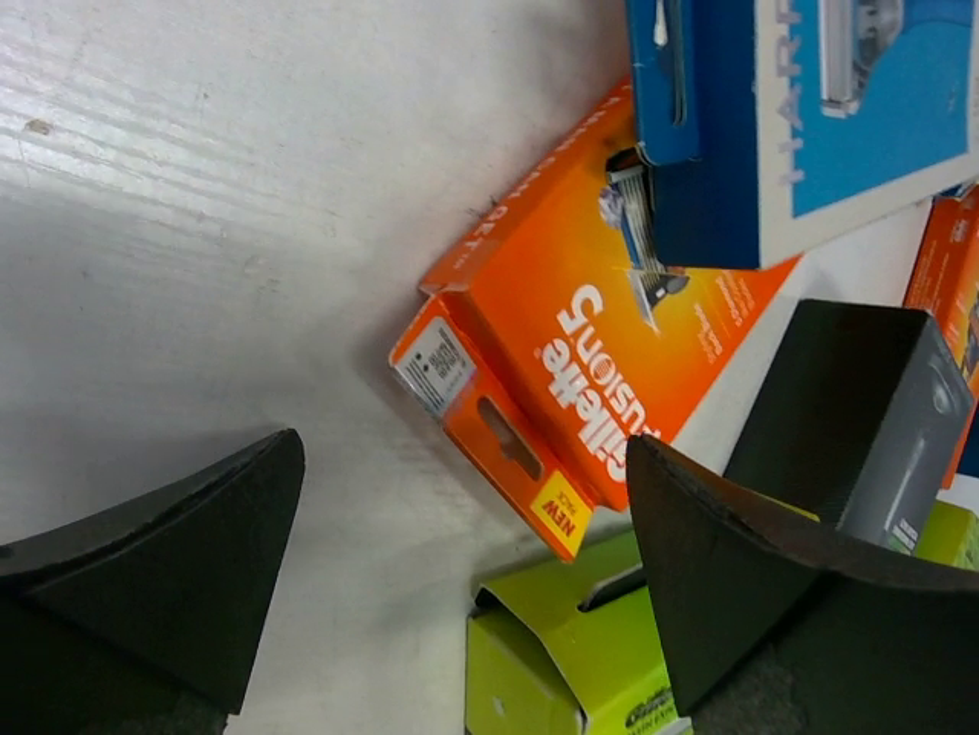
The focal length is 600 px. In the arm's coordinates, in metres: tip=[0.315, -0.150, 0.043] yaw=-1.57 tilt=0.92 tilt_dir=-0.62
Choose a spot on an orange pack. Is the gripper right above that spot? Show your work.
Orange pack: pixel (539, 351)
Where the gripper would land: (445, 434)
Gap right in the image ≈ 0.027 m
Gap up in the image ≈ 0.020 m
Image right, in the arm's axes = (cos(yaw), sin(yaw)) = (cos(-1.57), sin(-1.57)) = (0.001, -1.000)
Image up, in the arm's axes = (-sin(yaw), cos(yaw)) = (1.000, 0.001)
Move = gap right · image right + gap up · image up = 0.027 · (0.001, -1.000) + 0.020 · (1.000, 0.001) = (0.020, -0.027) m
Goal = tip + move = (0.315, -0.150) + (0.020, -0.027) = (0.335, -0.177) m
Distance to move = √(0.020² + (-0.027)²) = 0.034 m
Lined up (within 0.02 m)? 0.034 ≥ 0.02, so no
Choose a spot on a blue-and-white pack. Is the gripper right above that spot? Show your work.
Blue-and-white pack: pixel (797, 118)
Where the gripper would land: (445, 434)
Gap right in the image ≈ 0.080 m
Gap up in the image ≈ 0.081 m
Image right, in the arm's axes = (cos(yaw), sin(yaw)) = (cos(-1.57), sin(-1.57)) = (0.001, -1.000)
Image up, in the arm's axes = (-sin(yaw), cos(yaw)) = (1.000, 0.001)
Move = gap right · image right + gap up · image up = 0.080 · (0.001, -1.000) + 0.081 · (1.000, 0.001) = (0.081, -0.080) m
Goal = tip + move = (0.315, -0.150) + (0.081, -0.080) = (0.396, -0.230) m
Distance to move = √(0.081² + (-0.080)²) = 0.114 m
Lined up (within 0.02 m)? 0.114 ≥ 0.02, so no
